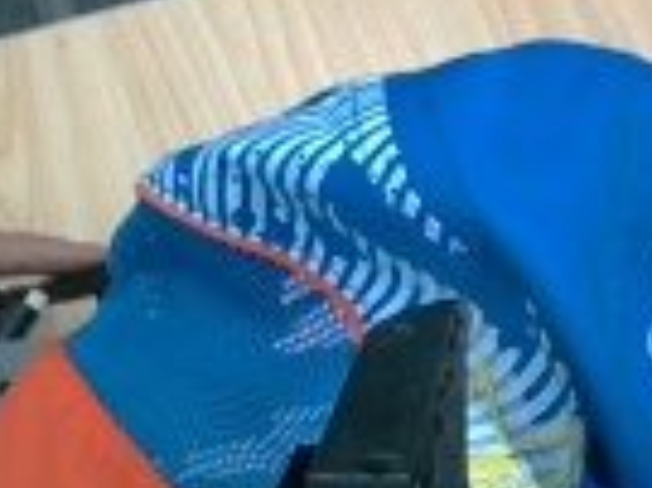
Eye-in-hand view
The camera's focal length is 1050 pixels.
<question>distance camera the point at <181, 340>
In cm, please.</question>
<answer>The camera is 19.2 cm from the point at <181, 340>.</answer>
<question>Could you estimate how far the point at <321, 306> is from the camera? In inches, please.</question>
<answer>Close to 6.8 in.</answer>
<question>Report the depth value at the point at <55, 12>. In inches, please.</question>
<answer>Somewhere near 52.0 in.</answer>
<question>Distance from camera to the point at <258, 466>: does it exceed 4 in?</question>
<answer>yes</answer>
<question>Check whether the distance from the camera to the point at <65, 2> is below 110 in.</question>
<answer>yes</answer>
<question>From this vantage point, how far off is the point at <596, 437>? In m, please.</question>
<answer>Estimated at 0.120 m.</answer>
